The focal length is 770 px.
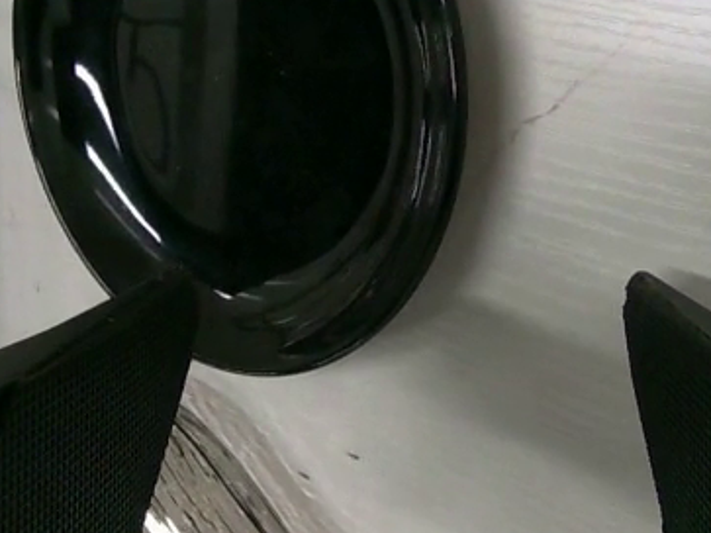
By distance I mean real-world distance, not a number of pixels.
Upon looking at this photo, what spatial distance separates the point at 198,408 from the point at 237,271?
0.215 feet

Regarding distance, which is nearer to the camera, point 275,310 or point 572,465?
point 572,465

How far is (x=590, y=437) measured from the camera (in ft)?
0.578

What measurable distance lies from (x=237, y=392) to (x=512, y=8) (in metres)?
0.145

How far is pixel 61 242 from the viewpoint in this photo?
280mm

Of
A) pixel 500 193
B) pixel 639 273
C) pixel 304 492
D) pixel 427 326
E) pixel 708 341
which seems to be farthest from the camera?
pixel 304 492

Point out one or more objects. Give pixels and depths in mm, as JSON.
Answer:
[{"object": "black plate", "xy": [237, 53], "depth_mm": 198}]

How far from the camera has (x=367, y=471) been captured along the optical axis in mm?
221

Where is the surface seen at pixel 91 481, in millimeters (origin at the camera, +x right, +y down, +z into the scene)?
(-35, 29, 111)

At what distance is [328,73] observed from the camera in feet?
0.603

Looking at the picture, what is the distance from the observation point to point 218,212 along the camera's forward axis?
0.708 feet

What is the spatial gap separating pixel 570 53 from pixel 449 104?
1.09 inches

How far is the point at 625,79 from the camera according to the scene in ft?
0.486

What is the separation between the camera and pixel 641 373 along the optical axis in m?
0.134

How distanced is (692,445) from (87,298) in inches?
8.84

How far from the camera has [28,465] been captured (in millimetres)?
94

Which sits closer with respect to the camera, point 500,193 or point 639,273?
point 639,273

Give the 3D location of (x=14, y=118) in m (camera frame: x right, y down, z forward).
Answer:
(-0.118, -0.052, 0.277)
